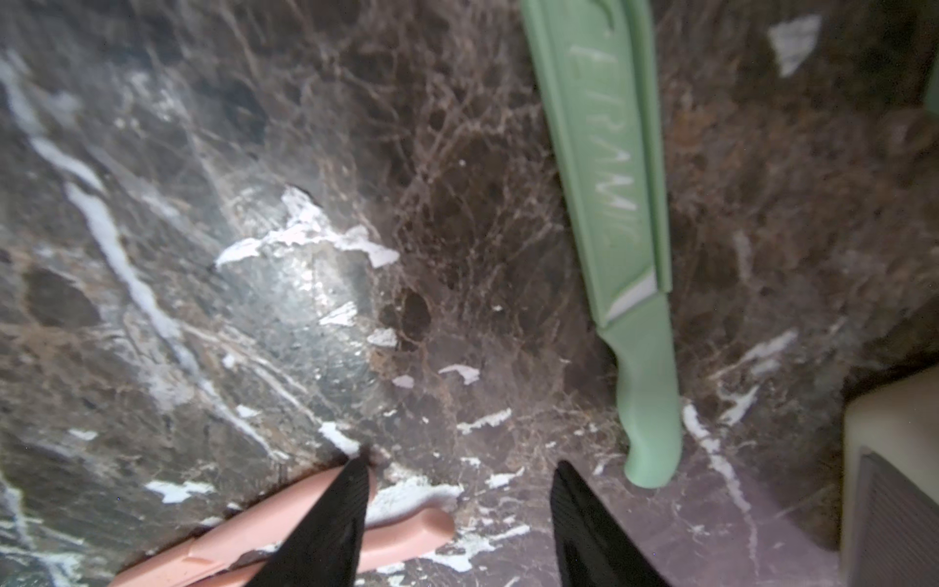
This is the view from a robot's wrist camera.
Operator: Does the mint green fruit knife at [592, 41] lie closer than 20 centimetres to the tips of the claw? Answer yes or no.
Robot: yes
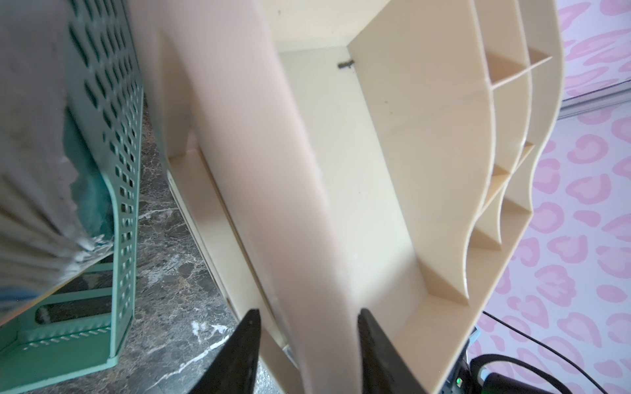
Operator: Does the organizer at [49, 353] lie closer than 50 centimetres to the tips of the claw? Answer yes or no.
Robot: yes
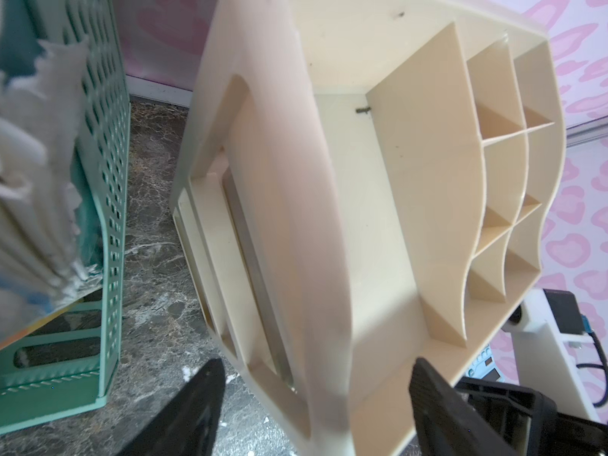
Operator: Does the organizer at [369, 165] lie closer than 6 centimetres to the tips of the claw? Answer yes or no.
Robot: no
